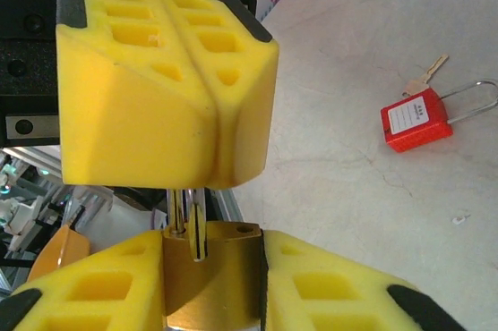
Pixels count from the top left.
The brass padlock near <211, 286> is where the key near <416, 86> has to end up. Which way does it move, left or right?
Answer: Left
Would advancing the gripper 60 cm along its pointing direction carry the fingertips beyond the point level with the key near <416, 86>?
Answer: Yes
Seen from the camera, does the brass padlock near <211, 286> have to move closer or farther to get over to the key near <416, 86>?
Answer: Farther
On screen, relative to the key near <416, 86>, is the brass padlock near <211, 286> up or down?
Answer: Down
